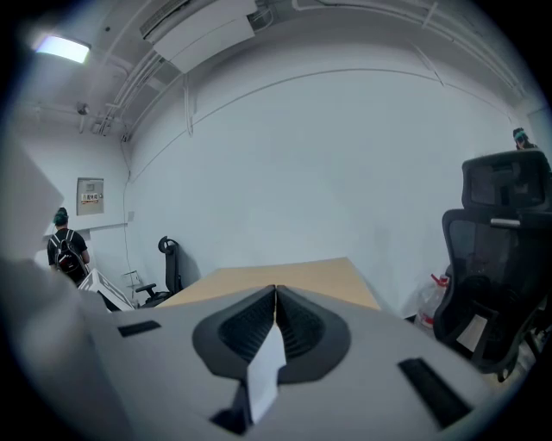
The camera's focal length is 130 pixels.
[INFO] the table @ 285,277 depth (from camera): 681 mm
[INFO] the point at 203,288 range from camera: 660 mm
[INFO] the table @ 285,277 → the point at 325,114 length: 1090 mm
[INFO] line length the point at 373,289 to the point at 285,144: 1175 mm
[INFO] point-to-point distance the point at 203,288–the point at 180,189: 947 mm
[INFO] the point at 285,144 camera depth: 807 mm
[INFO] the point at 325,114 z distance from camera: 723 mm
[INFO] lens-to-point at 180,189 distance: 1064 mm
